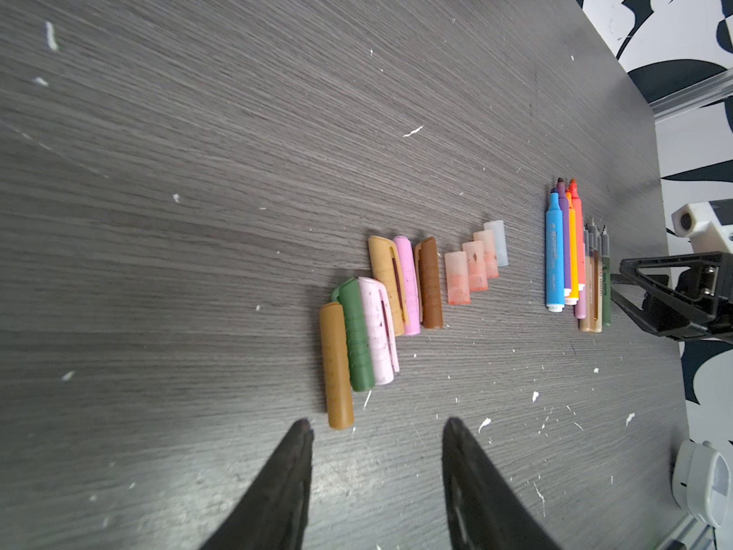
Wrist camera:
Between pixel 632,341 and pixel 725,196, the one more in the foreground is pixel 632,341.
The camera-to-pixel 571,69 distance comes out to 40.1 cm.
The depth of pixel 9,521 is 10.7 cm.
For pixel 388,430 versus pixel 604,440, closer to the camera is pixel 388,430.
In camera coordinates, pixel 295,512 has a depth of 8.2 cm.
